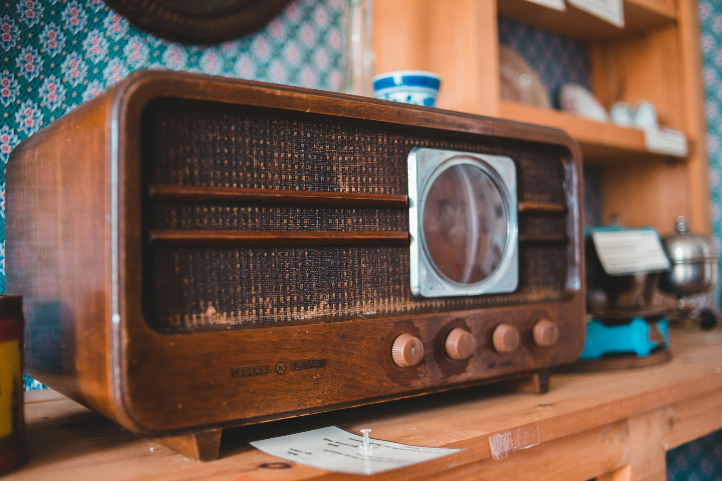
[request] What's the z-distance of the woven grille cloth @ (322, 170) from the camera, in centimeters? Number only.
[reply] 61.5
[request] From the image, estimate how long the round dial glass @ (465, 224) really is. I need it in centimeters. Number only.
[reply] 11.1
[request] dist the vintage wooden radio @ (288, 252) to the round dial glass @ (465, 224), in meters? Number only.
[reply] 0.188
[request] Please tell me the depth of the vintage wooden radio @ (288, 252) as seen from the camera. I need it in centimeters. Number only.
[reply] 59.3
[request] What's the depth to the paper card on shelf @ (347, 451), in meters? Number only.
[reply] 0.557
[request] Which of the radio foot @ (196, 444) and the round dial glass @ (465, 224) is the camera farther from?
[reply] round dial glass
